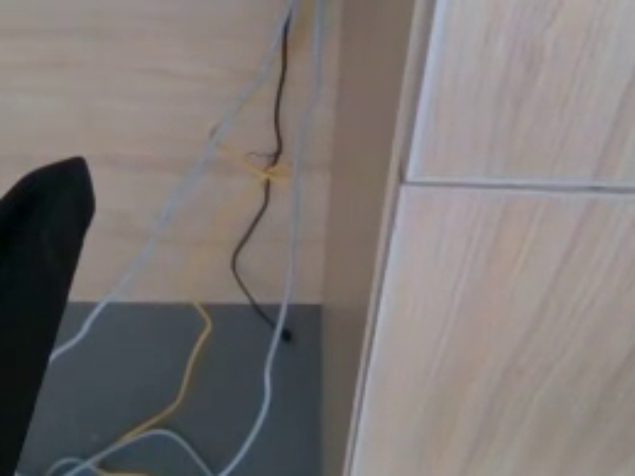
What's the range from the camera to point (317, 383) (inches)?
47.1 inches

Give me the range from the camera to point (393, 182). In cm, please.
40.0 centimeters

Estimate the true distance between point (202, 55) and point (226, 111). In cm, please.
8.4 centimeters

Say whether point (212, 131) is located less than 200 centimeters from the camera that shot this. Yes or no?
yes

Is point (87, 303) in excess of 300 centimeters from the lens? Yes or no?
no

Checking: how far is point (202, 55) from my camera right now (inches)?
35.9 inches

